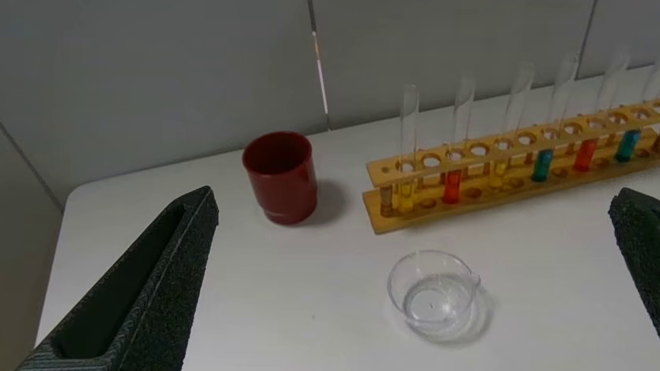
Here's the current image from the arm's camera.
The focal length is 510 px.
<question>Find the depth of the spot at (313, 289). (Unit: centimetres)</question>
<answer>about 56.1 cm</answer>
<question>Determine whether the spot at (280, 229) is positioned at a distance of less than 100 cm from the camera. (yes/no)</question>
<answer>yes</answer>
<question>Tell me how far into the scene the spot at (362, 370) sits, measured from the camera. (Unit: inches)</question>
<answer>about 19.2 in</answer>
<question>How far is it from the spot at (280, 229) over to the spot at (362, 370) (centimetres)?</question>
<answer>about 21.0 cm</answer>
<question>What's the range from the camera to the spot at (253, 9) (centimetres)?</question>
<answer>about 63.1 cm</answer>
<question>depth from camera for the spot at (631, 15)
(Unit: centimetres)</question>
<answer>about 71.9 cm</answer>
